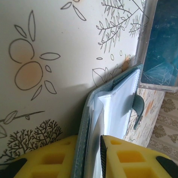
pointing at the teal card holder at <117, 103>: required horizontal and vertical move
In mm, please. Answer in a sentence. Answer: Jog 23 millimetres right and 5 millimetres up.
